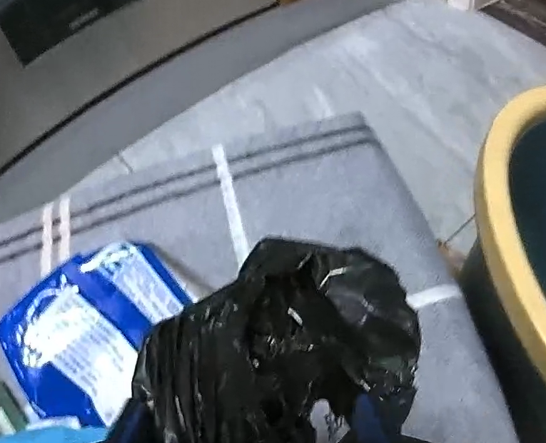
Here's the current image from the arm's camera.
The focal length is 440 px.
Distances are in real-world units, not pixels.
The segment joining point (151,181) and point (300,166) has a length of 98 millimetres.
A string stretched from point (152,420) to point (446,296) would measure 163 millimetres.
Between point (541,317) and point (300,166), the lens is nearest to point (541,317).
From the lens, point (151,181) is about 287 millimetres away.
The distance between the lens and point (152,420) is 107 millimetres.
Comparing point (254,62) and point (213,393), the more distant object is point (254,62).
